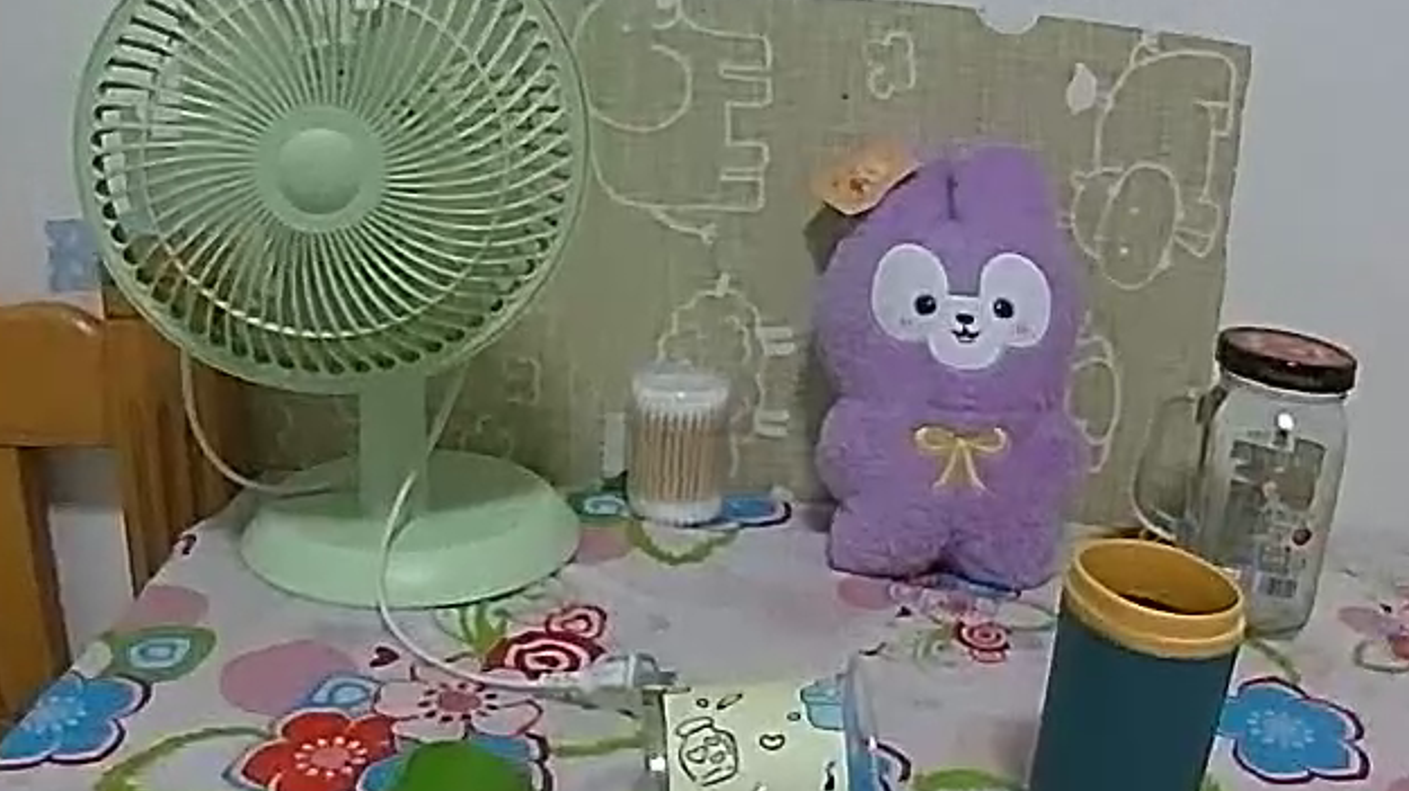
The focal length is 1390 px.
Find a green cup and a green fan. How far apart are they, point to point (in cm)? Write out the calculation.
Green cup: at (1150, 620), depth ≈ 41.1 cm
Green fan: at (323, 102), depth ≈ 52.7 cm
Offset in the image plane ≈ 34.7 cm
Depth offset = 52.7 − 41.1 = 11.6 cm
Distance = √(offset in the image plane² + depth offset²) = √(34.7² + 11.6²) = 36.6 cm
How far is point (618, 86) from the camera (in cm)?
71.5
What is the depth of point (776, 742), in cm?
43.4
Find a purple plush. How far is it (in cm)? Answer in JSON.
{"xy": [950, 296], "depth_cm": 66.0}
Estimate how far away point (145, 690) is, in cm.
57.8
